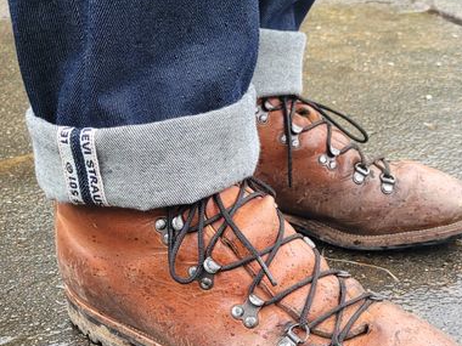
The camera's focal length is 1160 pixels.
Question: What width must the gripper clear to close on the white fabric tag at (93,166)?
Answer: 1.0 cm

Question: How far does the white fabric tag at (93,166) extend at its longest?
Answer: 5.2 cm

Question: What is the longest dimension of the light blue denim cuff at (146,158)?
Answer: 15.1 cm

